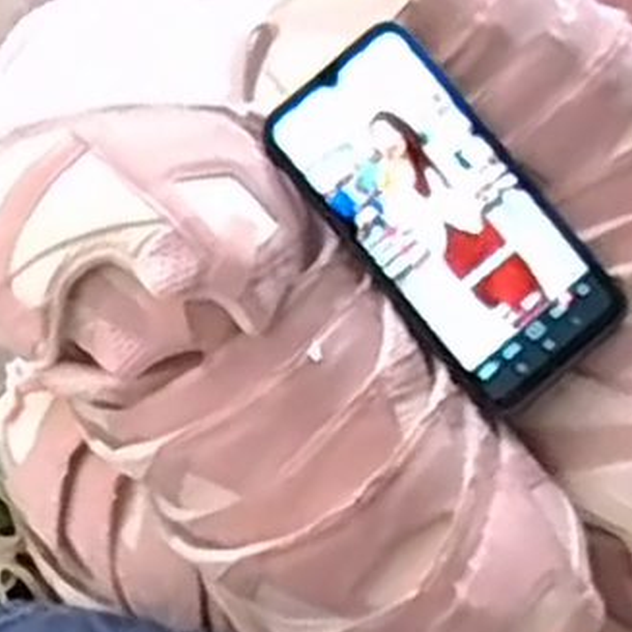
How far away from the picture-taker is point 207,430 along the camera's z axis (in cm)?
55.9

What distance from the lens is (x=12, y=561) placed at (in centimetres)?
83.3

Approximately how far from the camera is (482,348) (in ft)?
1.951

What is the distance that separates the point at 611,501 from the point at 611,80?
7.38 inches

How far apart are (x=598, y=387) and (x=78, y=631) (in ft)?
0.839

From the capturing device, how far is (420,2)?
0.604 metres

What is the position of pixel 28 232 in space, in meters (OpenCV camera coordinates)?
(-0.117, -0.033, 0.556)

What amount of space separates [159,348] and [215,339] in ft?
0.077

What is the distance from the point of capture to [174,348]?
559 mm

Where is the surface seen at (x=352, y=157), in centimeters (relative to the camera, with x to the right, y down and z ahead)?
(1.6, -6.8, 59.4)

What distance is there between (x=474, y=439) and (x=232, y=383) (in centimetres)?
10.7

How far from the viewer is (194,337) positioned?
0.559 meters

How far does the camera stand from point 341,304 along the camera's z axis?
0.583 m

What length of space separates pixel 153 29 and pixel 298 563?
334 millimetres

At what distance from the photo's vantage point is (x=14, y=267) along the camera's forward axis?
0.560m

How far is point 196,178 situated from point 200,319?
0.057m

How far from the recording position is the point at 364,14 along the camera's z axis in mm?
729

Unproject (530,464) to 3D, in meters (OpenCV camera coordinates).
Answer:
(0.093, 0.065, 0.593)
